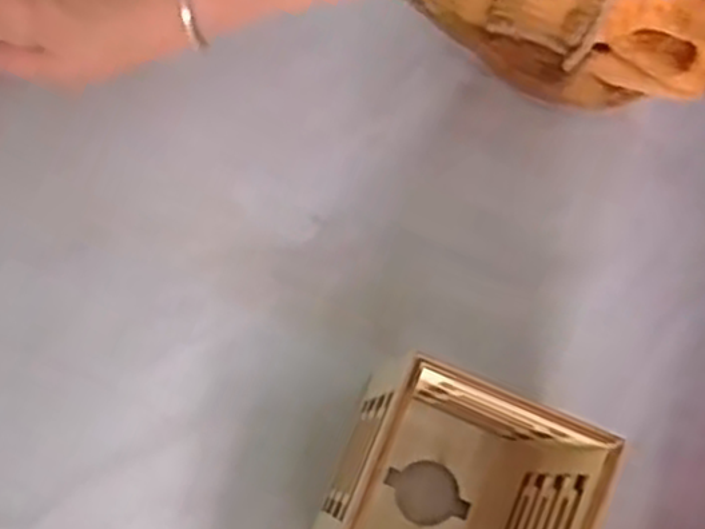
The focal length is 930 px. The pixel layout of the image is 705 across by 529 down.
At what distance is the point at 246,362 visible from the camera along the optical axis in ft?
1.16

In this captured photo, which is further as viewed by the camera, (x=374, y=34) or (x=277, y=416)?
(x=374, y=34)

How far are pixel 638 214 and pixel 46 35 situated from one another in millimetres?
237

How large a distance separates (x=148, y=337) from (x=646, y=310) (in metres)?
0.19

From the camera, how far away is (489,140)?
384 mm

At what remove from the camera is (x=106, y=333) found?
0.35 m

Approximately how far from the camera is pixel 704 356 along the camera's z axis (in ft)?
1.23

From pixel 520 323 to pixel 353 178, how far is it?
0.09m

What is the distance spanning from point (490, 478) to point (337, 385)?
66mm

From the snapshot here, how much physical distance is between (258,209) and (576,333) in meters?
0.13

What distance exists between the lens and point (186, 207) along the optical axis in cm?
36.1

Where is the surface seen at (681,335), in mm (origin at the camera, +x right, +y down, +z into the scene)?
(126, 27, 375)

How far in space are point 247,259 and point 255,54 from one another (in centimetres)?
8.5

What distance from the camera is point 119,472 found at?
0.34 meters

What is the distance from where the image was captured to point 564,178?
15.06 inches

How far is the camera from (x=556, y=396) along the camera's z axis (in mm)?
366

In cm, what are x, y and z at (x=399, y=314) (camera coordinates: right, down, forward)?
(1.8, 1.9, 36.6)

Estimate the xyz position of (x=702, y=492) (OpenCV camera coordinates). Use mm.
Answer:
(130, 85, 365)

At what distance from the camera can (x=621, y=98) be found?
390mm
